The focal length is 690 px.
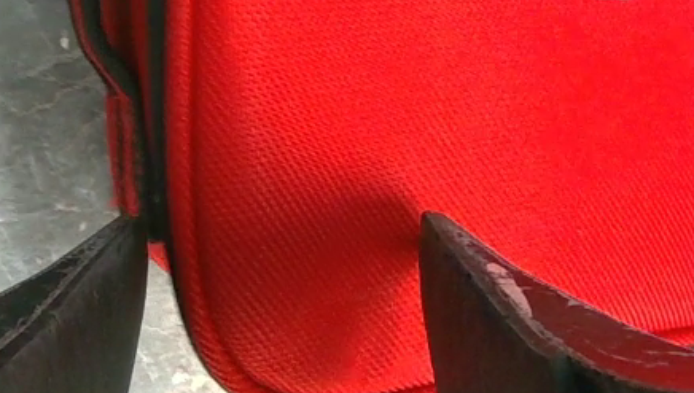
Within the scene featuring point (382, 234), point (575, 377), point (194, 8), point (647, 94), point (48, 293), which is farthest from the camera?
point (647, 94)

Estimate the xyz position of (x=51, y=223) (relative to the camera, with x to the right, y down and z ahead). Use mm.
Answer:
(-91, 8, 206)

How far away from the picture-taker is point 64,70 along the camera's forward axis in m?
0.201

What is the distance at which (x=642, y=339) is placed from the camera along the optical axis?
0.087 metres

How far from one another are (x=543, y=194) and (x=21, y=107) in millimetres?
149

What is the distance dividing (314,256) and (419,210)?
0.086 ft

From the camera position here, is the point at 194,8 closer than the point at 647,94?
Yes

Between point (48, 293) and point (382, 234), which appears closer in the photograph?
point (48, 293)

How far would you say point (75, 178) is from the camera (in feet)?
0.680

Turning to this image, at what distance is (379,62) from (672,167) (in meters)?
0.094

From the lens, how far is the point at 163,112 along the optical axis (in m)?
0.128

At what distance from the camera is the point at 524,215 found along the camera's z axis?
166 millimetres

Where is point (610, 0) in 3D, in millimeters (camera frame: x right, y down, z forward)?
(64, -48, 172)

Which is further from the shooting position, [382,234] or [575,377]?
[382,234]

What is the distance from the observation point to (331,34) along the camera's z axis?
0.135 meters

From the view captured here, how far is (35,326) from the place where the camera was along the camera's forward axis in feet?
0.281

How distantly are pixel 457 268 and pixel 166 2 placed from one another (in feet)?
0.231

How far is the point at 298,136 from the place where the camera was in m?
0.135

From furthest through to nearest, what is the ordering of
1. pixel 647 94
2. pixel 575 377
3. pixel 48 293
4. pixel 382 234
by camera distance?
pixel 647 94 > pixel 382 234 > pixel 48 293 > pixel 575 377

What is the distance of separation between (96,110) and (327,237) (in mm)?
105

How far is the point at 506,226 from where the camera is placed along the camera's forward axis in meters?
0.164

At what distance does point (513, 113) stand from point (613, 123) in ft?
0.106

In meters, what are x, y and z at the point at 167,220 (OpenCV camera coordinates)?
(-0.035, 0.005, 0.132)
